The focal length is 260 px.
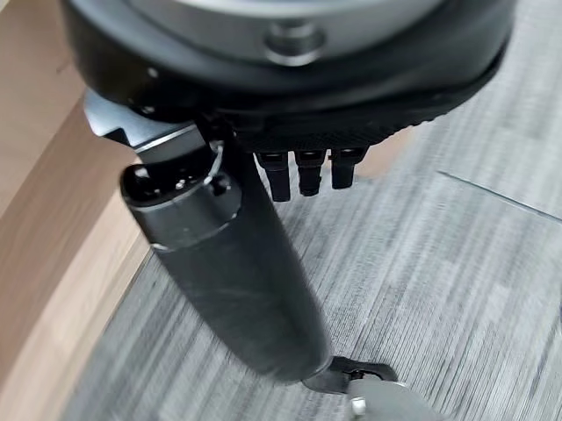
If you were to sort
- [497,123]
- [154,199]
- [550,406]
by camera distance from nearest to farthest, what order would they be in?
[154,199] < [550,406] < [497,123]

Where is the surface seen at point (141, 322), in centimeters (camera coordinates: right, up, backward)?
(-33.2, -24.6, -63.0)

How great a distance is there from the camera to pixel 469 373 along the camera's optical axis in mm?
518

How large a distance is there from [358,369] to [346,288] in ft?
0.512

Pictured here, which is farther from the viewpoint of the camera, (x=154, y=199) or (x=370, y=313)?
(x=370, y=313)

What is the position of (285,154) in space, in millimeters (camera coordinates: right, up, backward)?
(2, 24, -99)

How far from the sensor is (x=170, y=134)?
61 millimetres

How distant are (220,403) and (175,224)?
0.649 meters

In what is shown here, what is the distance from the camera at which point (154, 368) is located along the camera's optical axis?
605 millimetres

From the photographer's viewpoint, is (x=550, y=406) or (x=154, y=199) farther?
(x=550, y=406)

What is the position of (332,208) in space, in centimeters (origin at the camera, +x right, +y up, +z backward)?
(12.1, 2.6, -62.1)

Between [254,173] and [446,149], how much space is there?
2.239 feet

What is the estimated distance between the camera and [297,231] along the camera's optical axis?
0.622 metres

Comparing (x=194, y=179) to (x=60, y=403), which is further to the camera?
(x=60, y=403)

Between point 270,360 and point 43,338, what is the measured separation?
2.419 feet

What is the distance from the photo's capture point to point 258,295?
8.1 centimetres

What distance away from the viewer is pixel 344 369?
0.517 metres

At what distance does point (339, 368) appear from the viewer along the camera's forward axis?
1.709 ft

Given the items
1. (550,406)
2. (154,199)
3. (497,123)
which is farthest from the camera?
(497,123)

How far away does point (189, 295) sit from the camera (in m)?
0.078

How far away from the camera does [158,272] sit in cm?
64.8

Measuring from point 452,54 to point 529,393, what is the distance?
28.55 inches

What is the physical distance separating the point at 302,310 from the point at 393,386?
1.035ft
